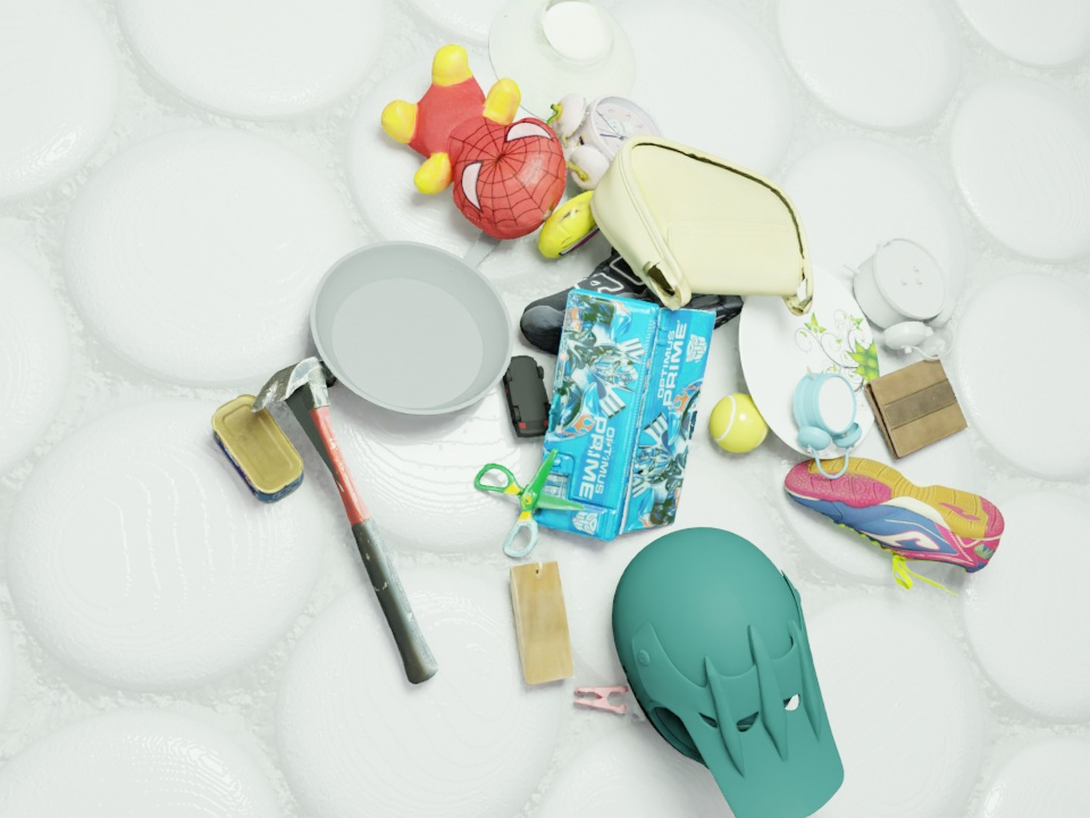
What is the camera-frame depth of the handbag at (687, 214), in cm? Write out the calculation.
Edge pixels: (594, 221), (800, 221)
Actual size parallel to the image plane ≈ 21.3 cm
Size in pixels = 800 - 594 = 206 px
Focal length ≈ 1040 px
Distance = focal length × actual size / size in pixels = 1040 × 21.3 / 206 = 107.5 cm
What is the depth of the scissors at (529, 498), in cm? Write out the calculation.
Edge pixels: (486, 464), (526, 556)
Actual size parallel to the image plane ≈ 10.2 cm
Size in pixels = √((526 - 486)² + (556 - 464)²) = 100 px
Distance = focal length × actual size / size in pixels = 1040 × 10.2 / 100 = 106.1 cm
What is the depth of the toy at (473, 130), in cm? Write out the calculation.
Edge pixels: (393, 100), (535, 230)
Actual size parallel to the image plane ≈ 19.9 cm
Size in pixels = √((535 - 393)² + (230 - 100)²) = 193 px
Distance = focal length × actual size / size in pixels = 1040 × 19.9 / 193 = 107.2 cm
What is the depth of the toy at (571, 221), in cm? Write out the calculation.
Edge pixels: (592, 191), (544, 256)
Actual size parallel to the image plane ≈ 8.7 cm
Size in pixels = √((592 - 544)² + (256 - 191)²) = 81 px
Distance = focal length × actual size / size in pixels = 1040 × 8.7 / 81 = 111.7 cm
